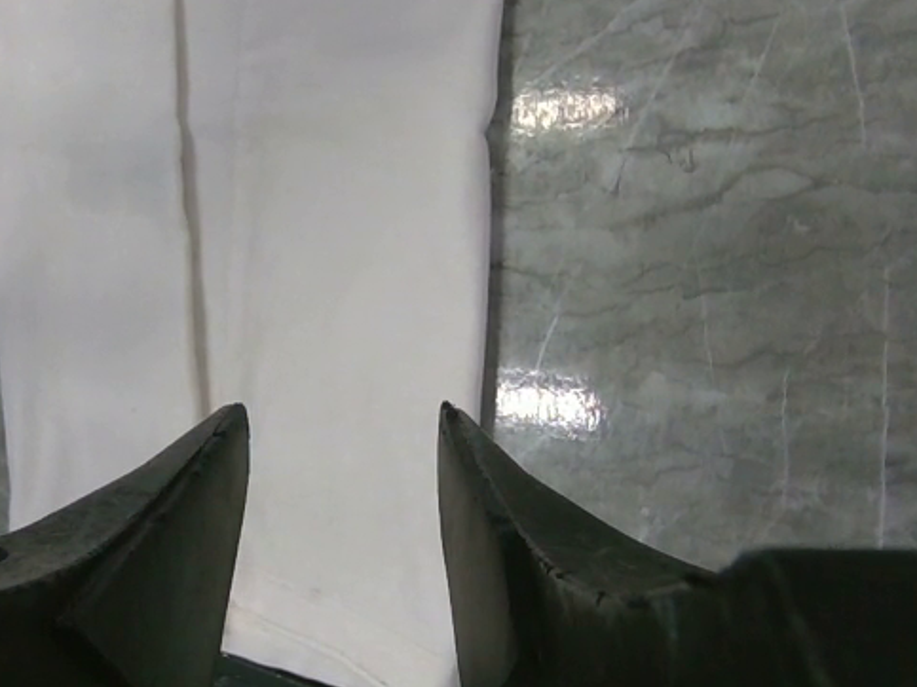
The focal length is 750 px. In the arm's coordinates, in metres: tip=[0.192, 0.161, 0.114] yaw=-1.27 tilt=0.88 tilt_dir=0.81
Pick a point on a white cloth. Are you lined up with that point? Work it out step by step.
White cloth: at (323, 14)
Going straight down, the gripper lands at: (523, 353)
Gap right in the picture ≈ -0.072 m
Gap up in the picture ≈ 0.112 m
Picture right, in the arm's axes = (cos(yaw), sin(yaw)) = (cos(-1.27), sin(-1.27)) = (0.296, -0.955)
Picture up, in the arm's axes = (-sin(yaw), cos(yaw)) = (0.955, 0.296)
Move = gap right × picture right + gap up × picture up = -0.072 × (0.296, -0.955) + 0.112 × (0.955, 0.296) = (0.086, 0.102) m
Goal = tip + move = (0.192, 0.161) + (0.086, 0.102) = (0.278, 0.263) m
Length of the move = √(0.086² + 0.102²) = 0.133 m
Lined up (within 0.02 m)? 0.133 ≥ 0.02, so no
